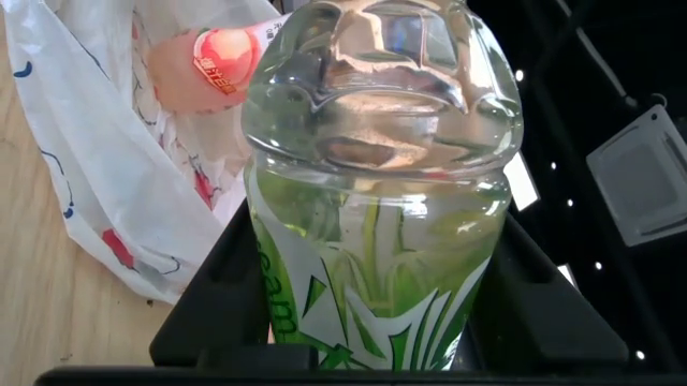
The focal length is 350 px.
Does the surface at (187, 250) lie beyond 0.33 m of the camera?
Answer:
no
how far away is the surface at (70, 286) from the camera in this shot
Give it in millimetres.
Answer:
152 mm
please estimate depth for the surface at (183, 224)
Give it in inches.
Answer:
8 in
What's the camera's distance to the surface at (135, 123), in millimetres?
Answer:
161 mm
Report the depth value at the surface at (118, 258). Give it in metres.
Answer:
0.17 m
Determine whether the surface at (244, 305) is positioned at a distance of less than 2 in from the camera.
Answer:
no
